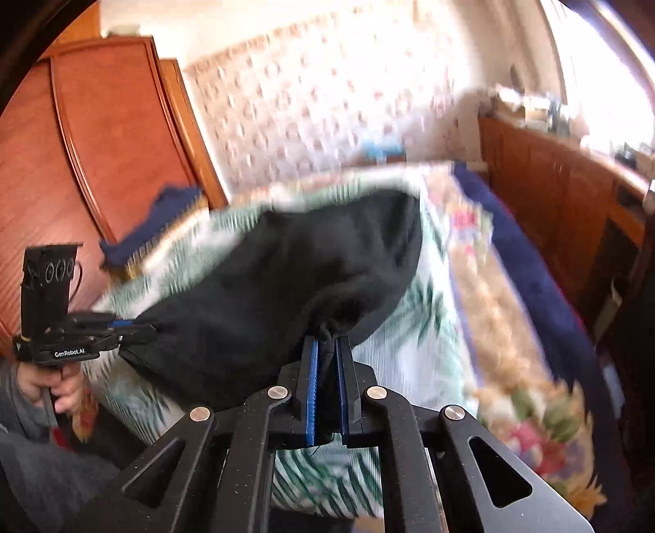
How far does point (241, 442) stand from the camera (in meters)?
0.057

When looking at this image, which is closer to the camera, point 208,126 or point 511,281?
point 511,281

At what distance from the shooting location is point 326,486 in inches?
5.02

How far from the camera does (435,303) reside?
7.88 inches

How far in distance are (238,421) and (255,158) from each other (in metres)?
2.413

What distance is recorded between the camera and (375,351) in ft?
0.589

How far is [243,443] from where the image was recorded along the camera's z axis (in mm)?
57

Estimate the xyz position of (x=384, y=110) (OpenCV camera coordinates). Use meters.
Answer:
(0.459, -1.311, 1.643)

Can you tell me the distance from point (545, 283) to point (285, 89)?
83.74 inches

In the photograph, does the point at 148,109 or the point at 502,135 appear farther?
the point at 502,135

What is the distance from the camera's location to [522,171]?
1.078 meters

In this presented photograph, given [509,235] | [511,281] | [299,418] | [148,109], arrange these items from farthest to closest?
[148,109], [509,235], [511,281], [299,418]

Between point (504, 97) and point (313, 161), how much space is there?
160.1 centimetres

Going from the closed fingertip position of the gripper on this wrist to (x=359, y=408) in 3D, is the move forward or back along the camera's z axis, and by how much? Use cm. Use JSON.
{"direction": "back", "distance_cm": 5.5}

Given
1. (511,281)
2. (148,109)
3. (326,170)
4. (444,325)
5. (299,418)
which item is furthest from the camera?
(326,170)

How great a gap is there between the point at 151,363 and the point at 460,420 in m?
0.234

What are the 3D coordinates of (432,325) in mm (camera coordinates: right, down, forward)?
(82, 34, 185)

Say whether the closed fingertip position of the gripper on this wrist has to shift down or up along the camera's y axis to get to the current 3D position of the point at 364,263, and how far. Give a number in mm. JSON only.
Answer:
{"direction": "up", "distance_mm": 50}

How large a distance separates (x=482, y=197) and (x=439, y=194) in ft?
0.615

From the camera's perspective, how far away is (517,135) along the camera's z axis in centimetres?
100.4

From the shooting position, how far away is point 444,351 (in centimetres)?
16.6

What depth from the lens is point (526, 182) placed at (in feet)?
3.523

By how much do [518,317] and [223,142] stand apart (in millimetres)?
2490

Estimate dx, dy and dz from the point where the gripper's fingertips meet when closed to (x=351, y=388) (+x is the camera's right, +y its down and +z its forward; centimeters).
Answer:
(0.8, 0.0, -4.7)

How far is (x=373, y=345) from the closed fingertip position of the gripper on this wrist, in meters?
0.065

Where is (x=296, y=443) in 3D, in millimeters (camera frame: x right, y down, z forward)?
(-8, 48, 66)
